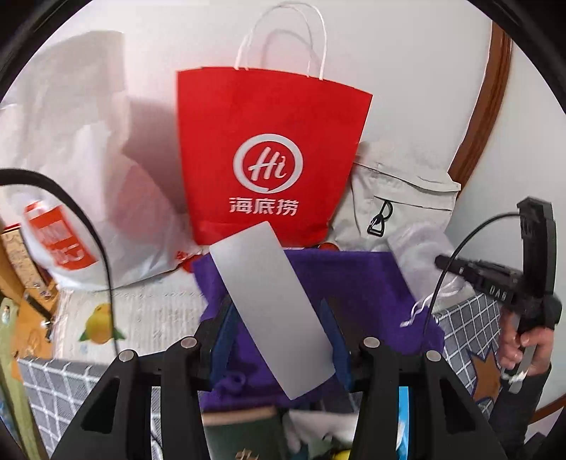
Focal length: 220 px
the spot at pixel 377,385 camera depth (centimetres) = 5.4
depth of the spot at pixel 264,155 (centimetres) = 24.9
the spot at pixel 447,222/the spot at pixel 337,392 closer to camera = spot at pixel 337,392
